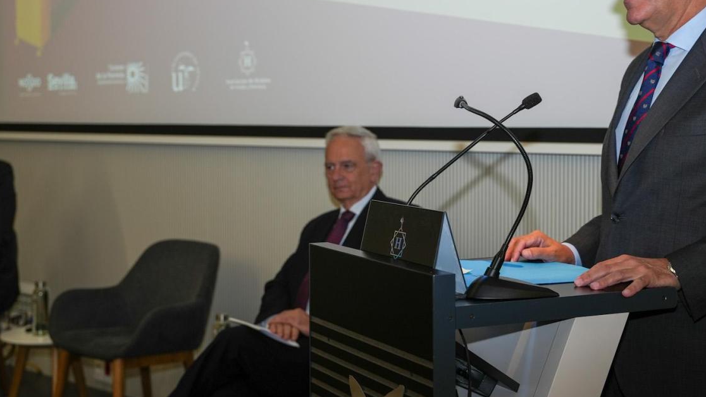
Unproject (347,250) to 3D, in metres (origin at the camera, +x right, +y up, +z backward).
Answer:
(-0.01, -0.09, -1.62)

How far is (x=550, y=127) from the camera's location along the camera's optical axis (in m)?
2.97

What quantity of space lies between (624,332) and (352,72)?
6.63 ft

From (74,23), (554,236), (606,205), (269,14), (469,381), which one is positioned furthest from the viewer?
(74,23)

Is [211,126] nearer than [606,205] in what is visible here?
No

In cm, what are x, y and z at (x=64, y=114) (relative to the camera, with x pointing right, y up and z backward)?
(-156, 46, -478)

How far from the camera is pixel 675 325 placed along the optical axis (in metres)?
1.67

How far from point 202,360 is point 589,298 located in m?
1.96

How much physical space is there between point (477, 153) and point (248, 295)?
1.43 metres

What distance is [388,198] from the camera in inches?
128

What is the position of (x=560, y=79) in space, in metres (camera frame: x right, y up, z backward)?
(0.71, 0.41, -2.95)

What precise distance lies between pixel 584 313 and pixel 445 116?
6.31 ft

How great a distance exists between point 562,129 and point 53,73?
3057 mm

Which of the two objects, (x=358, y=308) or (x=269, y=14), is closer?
(x=358, y=308)

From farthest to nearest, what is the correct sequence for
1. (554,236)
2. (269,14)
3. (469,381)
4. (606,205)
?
(269,14) → (554,236) → (606,205) → (469,381)

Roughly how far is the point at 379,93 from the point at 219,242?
1232 millimetres

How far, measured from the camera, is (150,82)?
4.33 meters

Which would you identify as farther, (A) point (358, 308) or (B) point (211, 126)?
(B) point (211, 126)

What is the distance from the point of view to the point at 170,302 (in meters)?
3.96

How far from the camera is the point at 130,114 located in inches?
175

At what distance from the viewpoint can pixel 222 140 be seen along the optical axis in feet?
13.2

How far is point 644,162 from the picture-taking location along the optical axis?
5.50 feet

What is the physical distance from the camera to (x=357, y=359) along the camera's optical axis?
5.13 feet
